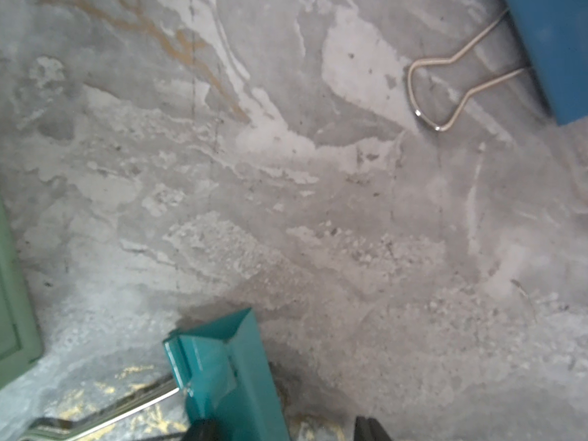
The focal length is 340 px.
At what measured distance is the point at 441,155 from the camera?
101mm

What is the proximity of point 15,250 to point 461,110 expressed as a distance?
13.2cm

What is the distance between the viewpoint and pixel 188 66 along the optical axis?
0.311 feet

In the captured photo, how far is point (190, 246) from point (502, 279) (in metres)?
0.095

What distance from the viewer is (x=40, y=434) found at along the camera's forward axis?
0.096 meters

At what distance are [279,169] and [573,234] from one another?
92 millimetres

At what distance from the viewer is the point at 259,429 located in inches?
3.16

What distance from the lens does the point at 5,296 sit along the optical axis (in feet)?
0.285

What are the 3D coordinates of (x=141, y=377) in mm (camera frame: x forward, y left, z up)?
(98, 46, -44)

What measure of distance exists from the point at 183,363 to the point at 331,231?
56 mm

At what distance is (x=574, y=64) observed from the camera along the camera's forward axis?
92 mm

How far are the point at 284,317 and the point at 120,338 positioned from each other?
4.9 centimetres

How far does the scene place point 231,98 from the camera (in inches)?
3.78

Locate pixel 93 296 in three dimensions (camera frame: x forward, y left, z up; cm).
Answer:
(9.6, 5.8, -2.1)

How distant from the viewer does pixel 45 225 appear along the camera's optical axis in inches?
3.70

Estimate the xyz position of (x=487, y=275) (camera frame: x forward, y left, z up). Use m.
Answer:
(0.104, -0.060, -0.016)

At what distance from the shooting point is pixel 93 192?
0.094 meters

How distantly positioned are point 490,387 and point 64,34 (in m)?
0.158
